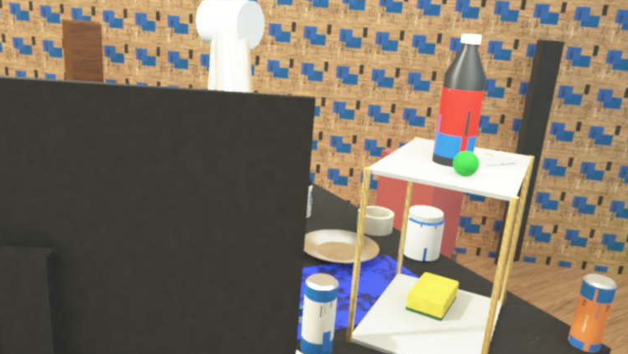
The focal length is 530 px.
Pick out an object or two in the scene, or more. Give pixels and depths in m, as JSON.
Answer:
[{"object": "ball", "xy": [465, 164], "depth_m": 0.819}, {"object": "plate", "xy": [338, 246], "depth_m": 1.311}, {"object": "can", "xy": [591, 312], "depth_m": 0.936}]

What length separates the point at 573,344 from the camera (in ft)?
3.18

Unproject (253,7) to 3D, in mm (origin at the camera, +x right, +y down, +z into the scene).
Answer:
(-130, -363, 1147)

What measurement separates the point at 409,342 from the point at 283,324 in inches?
15.44

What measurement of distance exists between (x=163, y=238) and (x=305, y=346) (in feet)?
1.30

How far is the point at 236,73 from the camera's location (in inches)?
43.75

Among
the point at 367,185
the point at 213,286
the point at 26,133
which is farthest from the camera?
the point at 367,185

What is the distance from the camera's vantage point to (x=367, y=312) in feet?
3.38

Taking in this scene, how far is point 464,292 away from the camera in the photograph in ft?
3.70

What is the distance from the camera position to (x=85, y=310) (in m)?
0.60

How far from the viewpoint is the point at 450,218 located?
277.0 centimetres

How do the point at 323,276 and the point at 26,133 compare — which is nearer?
the point at 26,133

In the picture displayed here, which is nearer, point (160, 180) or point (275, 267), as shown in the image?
point (160, 180)

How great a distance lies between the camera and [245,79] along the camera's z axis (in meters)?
1.12

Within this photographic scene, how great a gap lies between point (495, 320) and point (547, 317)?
0.12 m

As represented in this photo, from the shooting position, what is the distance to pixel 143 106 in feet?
1.76

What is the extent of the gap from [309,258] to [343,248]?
0.10 metres

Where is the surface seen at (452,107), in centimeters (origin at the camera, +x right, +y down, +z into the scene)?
(22.4, -11.2, 86.8)
